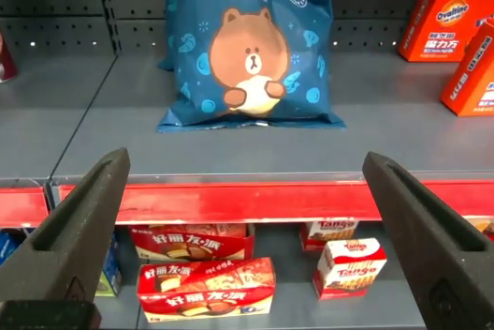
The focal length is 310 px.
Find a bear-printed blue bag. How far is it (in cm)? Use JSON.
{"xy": [250, 51], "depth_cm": 32.3}
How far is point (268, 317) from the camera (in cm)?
54.0
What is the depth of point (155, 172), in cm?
29.2
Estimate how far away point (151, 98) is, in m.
0.395
